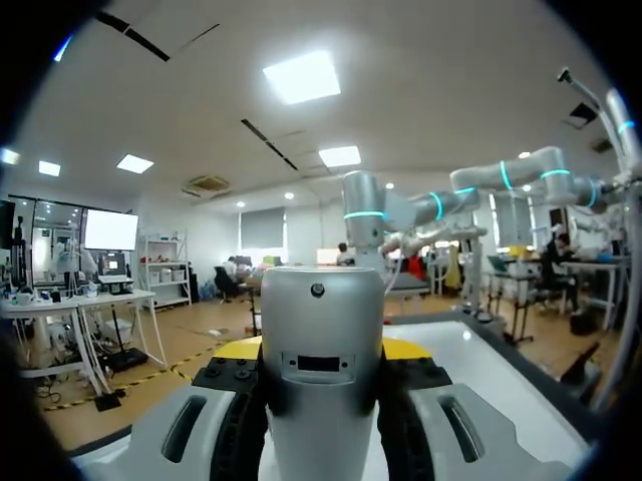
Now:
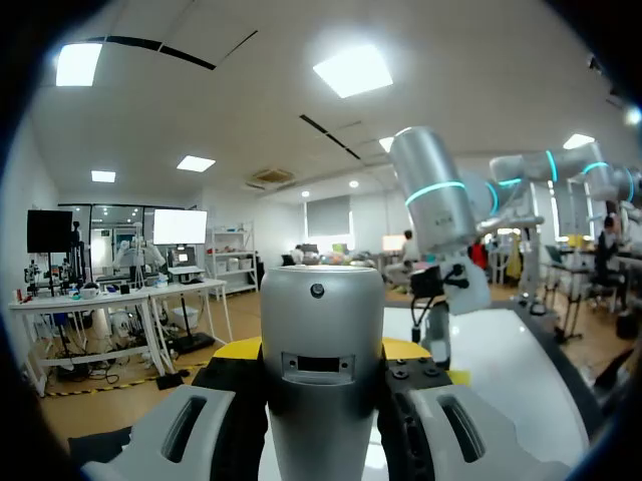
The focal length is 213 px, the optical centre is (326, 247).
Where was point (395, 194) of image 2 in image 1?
[331, 207]
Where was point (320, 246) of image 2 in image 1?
[253, 258]
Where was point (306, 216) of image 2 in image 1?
[240, 228]
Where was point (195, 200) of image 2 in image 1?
[130, 204]
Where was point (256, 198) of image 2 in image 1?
[191, 206]
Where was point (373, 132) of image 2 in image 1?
[314, 143]
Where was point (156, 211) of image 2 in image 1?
[90, 213]
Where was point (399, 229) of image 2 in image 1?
[334, 242]
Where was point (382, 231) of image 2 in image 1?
[317, 244]
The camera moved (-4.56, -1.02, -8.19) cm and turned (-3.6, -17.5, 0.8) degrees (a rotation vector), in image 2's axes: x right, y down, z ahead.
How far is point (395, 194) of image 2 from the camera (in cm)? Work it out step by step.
Same point in image 1: (331, 207)
Lens distortion: small
Without the rotation = (331, 207) rotated by (3.6, 17.5, -0.8) degrees = (399, 190)
Shift in x = 399 - 395 = 4 px, too small to triangulate
Depth by eye ≈ 491.1 cm
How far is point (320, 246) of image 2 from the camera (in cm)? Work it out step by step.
Same point in image 1: (253, 258)
Lens distortion: small
Without the rotation = (253, 258) rotated by (3.6, 17.5, -0.8) degrees = (321, 245)
Shift in x = 321 - 320 = 1 px, too small to triangulate
Depth by eye ≈ 573.5 cm
